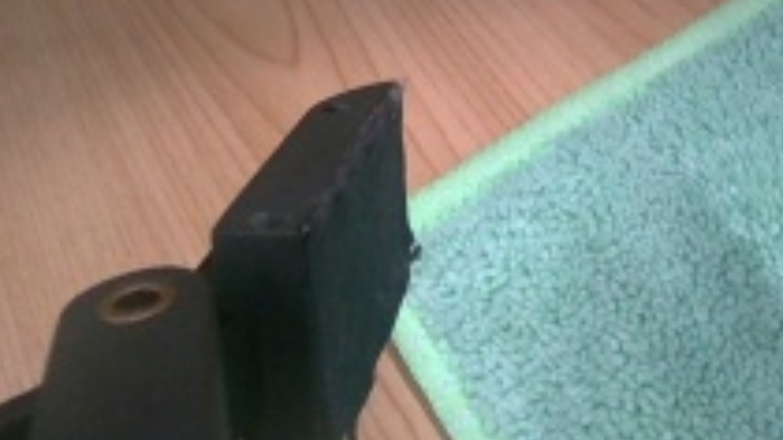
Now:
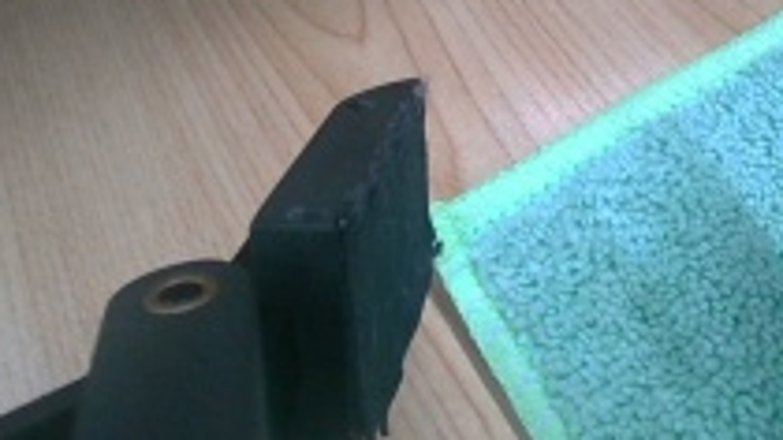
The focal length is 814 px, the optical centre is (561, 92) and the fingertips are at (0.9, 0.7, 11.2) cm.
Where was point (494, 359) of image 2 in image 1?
[415, 365]
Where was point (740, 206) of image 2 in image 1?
[647, 211]
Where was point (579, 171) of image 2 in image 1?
[495, 184]
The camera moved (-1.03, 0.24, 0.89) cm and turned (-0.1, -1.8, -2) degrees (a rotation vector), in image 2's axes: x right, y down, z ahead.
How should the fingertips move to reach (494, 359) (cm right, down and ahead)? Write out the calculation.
In image 1: (415, 365)
Lens distortion: small
Without the rotation = (415, 365) rotated by (0.1, 1.8, 2) degrees = (432, 357)
Parallax in x = 432 - 494 = -62 px
Pixels from centre = 432 - 561 = -129 px
Depth = (focal length · move right - pixels from centre · move ahead) / parallax = (814 · (-1.03) - (-129) · 0.89) / (-62) = (-838.42 - (-114.81)) / (-62) = -723.61 / (-62) = 11.7 cm
Right of the camera = (x - centre x) · depth / focal length = (494 - 561) · 11.7 / 814 = -1.0 cm
Down from the camera = (y - centre y) · depth / focal length = (359 - 92) · 11.7 / 814 = 3.8 cm
From the fingertips = (right, down, depth) - fingertips = (-1.0, 3.8, 11.7) - (0.9, 0.7, 11.2) = (-1.9, 3.1, 0.5) cm
Would closing now pinch that exact spot? no
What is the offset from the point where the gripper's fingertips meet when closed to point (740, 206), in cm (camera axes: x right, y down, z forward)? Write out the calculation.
In image 1: (647, 211)
Lens distortion: small
Without the rotation = (647, 211) rotated by (0.1, 1.8, 2) degrees = (669, 213)
Parallax in x = 669 - 740 = -71 px
Pixels from centre = 669 - 561 = 108 px
Depth = (focal length · move right - pixels from centre · move ahead) / parallax = (814 · (-1.03) - 108 · 0.89) / (-71) = (-838.42 - 96.12) / (-71) = -934.54 / (-71) = 13.2 cm
Right of the camera = (x - centre x) · depth / focal length = (740 - 561) · 13.2 / 814 = 2.9 cm
Down from the camera = (y - centre y) · depth / focal length = (206 - 92) · 13.2 / 814 = 1.8 cm
From the fingertips = (right, down, depth) - fingertips = (2.9, 1.8, 13.2) - (0.9, 0.7, 11.2) = (2.0, 1.1, 2.0) cm
Would closing now pinch that exact spot? maybe
